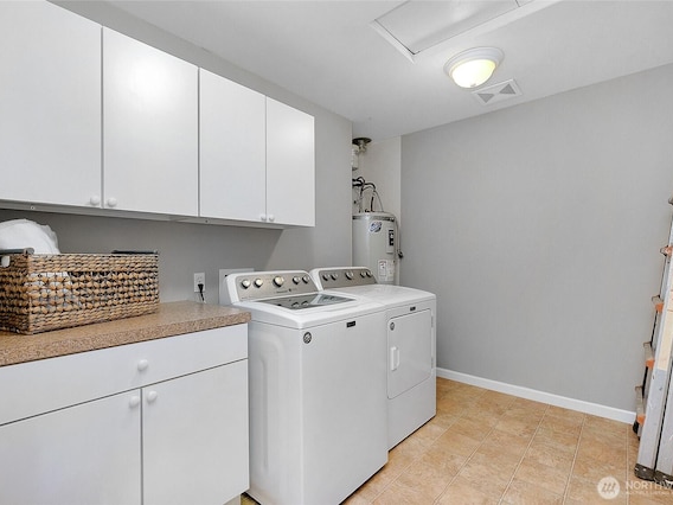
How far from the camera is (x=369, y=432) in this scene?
179 centimetres

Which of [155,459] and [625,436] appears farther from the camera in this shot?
[625,436]

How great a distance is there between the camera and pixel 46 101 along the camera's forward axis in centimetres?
119

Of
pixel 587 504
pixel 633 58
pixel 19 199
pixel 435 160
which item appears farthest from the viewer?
pixel 435 160

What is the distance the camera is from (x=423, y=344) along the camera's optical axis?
7.67 ft

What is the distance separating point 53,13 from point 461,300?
311cm

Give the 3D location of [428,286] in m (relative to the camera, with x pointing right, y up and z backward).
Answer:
(0.86, -0.32, -3.34)

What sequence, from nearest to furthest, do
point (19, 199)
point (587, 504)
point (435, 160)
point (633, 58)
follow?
point (19, 199) → point (587, 504) → point (633, 58) → point (435, 160)

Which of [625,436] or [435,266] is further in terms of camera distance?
[435,266]

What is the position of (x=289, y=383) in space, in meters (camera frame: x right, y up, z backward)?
(-0.20, -0.56, -1.51)

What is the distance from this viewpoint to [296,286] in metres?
2.27

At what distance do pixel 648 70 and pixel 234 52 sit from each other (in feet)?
8.66

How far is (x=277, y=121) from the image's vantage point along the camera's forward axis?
2042 millimetres

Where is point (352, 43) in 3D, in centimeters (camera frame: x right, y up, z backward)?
(9, 118, -199)

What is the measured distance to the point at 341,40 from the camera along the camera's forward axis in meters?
1.97

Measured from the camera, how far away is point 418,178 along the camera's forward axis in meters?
3.39

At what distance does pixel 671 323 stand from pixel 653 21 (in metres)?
1.54

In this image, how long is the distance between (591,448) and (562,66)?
233cm

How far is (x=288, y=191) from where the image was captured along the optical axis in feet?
6.93

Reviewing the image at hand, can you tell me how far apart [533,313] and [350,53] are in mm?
2303

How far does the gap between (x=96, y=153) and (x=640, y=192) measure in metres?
3.07

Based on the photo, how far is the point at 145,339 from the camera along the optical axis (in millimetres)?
1181
